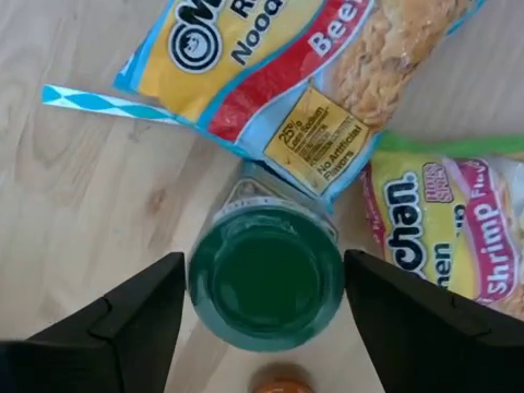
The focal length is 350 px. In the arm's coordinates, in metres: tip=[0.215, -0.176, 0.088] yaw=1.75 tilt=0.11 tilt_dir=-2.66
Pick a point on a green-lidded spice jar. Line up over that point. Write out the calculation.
Green-lidded spice jar: pixel (266, 277)
Spot straight below the gripper: (261, 261)
Gap right in the picture ≈ 0.000 m
Gap up in the picture ≈ 0.005 m (as if seen from straight overhead; perspective puts the point's pixel below the landing spot)
Picture right, in the arm's axes = (cos(yaw), sin(yaw)) = (cos(1.75), sin(1.75)) = (-0.178, 0.984)
Picture up, in the arm's axes = (-sin(yaw), cos(yaw)) = (-0.984, -0.178)
Move = gap right × picture right + gap up × picture up = 0.000 × (-0.178, 0.984) + 0.005 × (-0.984, -0.178) = (-0.005, -0.001) m
New position = tip + move = (0.215, -0.176) + (-0.005, -0.001) = (0.210, -0.177) m
Distance to move = √((-0.005)² + (-0.001)²) = 0.005 m
Already lined up (within 0.02 m)? 0.005 < 0.02, so yes
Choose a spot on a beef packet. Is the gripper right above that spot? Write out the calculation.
Beef packet: pixel (314, 66)
Spot straight below the gripper: (261, 261)
Gap right in the picture ≈ 0.023 m
Gap up in the picture ≈ 0.063 m
Picture right, in the arm's axes = (cos(yaw), sin(yaw)) = (cos(1.75), sin(1.75)) = (-0.178, 0.984)
Picture up, in the arm's axes = (-sin(yaw), cos(yaw)) = (-0.984, -0.178)
Move = gap right × picture right + gap up × picture up = 0.023 × (-0.178, 0.984) + 0.063 × (-0.984, -0.178) = (-0.066, 0.011) m
New position = tip + move = (0.215, -0.176) + (-0.066, 0.011) = (0.149, -0.165) m
Distance to move = √((-0.066)² + 0.011²) = 0.067 m
Lined up (within 0.02 m)? 0.067 ≥ 0.02, so no
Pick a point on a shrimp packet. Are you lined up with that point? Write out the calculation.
Shrimp packet: pixel (473, 246)
Spot straight below the gripper: (261, 261)
Gap right in the picture ≈ 0.091 m
Gap up in the picture ≈ -0.010 m (as if seen from straight overhead; perspective puts the point's pixel above the landing spot)
Picture right, in the arm's axes = (cos(yaw), sin(yaw)) = (cos(1.75), sin(1.75)) = (-0.178, 0.984)
Picture up, in the arm's axes = (-sin(yaw), cos(yaw)) = (-0.984, -0.178)
Move = gap right × picture right + gap up × picture up = 0.091 × (-0.178, 0.984) + (-0.010) × (-0.984, -0.178) = (-0.006, 0.091) m
New position = tip + move = (0.215, -0.176) + (-0.006, 0.091) = (0.209, -0.085) m
Distance to move = √((-0.006)² + 0.091²) = 0.091 m
Lined up (within 0.02 m)? 0.091 ≥ 0.02, so no
